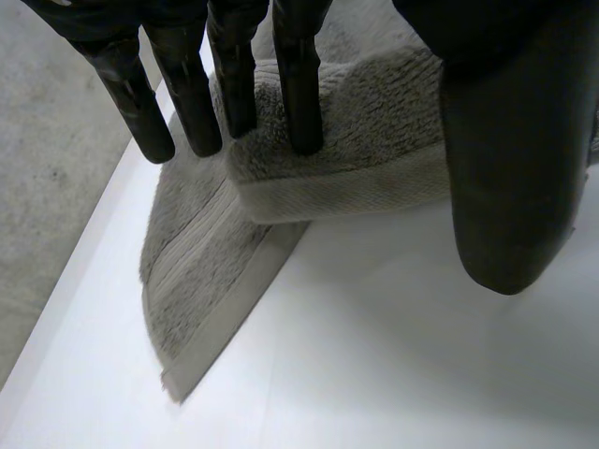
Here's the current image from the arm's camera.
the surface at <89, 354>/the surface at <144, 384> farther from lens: surface at <89, 354>
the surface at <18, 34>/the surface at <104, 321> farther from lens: surface at <18, 34>
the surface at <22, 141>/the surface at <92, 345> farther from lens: surface at <22, 141>
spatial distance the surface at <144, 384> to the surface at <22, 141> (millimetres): 516
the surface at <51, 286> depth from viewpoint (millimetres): 562
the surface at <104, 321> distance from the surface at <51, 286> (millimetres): 271
